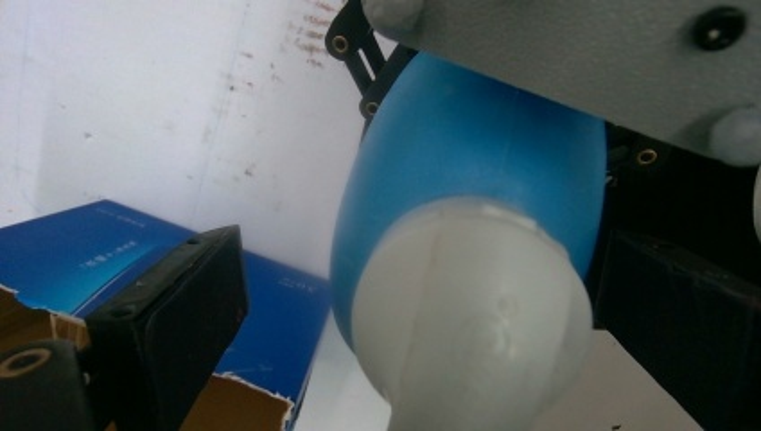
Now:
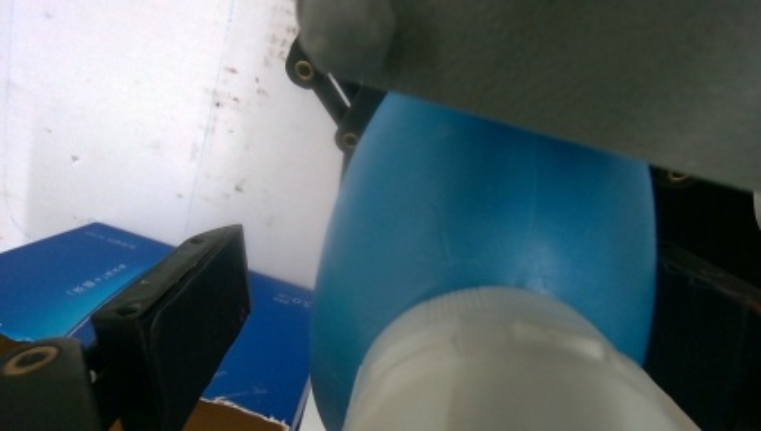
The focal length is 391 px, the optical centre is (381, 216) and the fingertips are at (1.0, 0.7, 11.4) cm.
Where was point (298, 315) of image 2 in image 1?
[302, 298]
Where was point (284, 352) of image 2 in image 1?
[289, 333]
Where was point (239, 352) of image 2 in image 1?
[246, 331]
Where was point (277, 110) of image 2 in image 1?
[290, 96]
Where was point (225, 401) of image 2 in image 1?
[233, 376]
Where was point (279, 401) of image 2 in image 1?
[283, 378]
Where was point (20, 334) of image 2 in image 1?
[37, 303]
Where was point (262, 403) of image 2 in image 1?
[268, 380]
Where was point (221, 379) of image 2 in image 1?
[230, 356]
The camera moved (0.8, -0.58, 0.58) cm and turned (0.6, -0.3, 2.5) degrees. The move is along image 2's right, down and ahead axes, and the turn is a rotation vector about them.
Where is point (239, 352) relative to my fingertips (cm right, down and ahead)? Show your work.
Same point in image 1: (246, 331)
Lens distortion: small
With the camera's turn undone = (246, 331) rotated by (-0.6, 0.3, -2.5) degrees = (253, 341)
Disparity in x = 253 − 239 = 14 px
Pixels from centre = 253 − 381 = -128 px
Depth = (focal length × move right − pixels from centre × move ahead) ÷ disparity = (391 × 0.8 − (-128) × 0.58) ÷ 14 = (312.8 − (-74.24)) ÷ 14 = 387.04 ÷ 14 = 27.6 cm
Right of the camera = (x − centre x) × depth ÷ focal length = (239 − 381) × 27.6 ÷ 391 = -10.0 cm
Down from the camera = (y − centre y) × depth ÷ focal length = (352 − 216) × 27.6 ÷ 391 = 9.6 cm
Offset = (right, down, depth) − fingertips = (-10.0, 9.6, 27.6) − (1.0, 0.7, 11.4) = (-11.0, 8.9, 16.2) cm
If I closed now, would that point be between the fingertips? no
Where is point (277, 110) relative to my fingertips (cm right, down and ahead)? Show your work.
Same point in image 1: (290, 96)
Lens distortion: small, but the shift is too small to rely on once the turn is undone
Depth by eye ≈ 34.0 cm
Right of the camera = (x − centre x) × depth ÷ focal length = (277 − 381) × 34.0 ÷ 391 = -9.0 cm
Down from the camera = (y − centre y) × depth ÷ focal length = (110 − 216) × 34.0 ÷ 391 = -9.2 cm
Offset = (right, down, depth) − fingertips = (-9.0, -9.2, 34.0) − (1.0, 0.7, 11.4) = (-10.0, -9.9, 22.6) cm
If I closed now, would that point be between the fingertips? no
